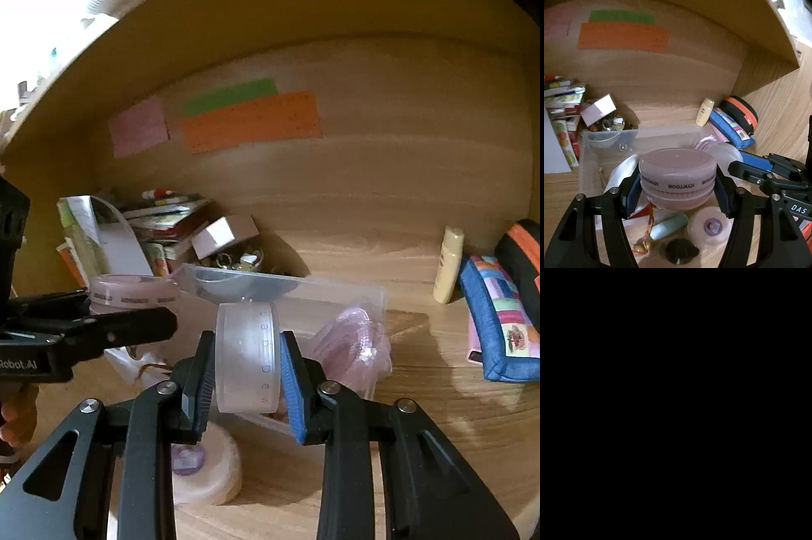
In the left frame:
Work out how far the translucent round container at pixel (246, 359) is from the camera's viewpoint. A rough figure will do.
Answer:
Roughly 118 mm
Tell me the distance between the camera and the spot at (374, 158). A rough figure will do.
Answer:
Roughly 285 mm
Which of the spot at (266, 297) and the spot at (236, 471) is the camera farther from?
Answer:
The spot at (266, 297)
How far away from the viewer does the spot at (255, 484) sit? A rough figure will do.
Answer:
Roughly 155 mm
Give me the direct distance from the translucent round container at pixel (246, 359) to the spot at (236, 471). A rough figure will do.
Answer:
Roughly 85 mm
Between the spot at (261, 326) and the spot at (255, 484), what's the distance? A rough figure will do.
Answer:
Roughly 148 mm
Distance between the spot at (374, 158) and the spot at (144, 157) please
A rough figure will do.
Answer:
Roughly 375 mm
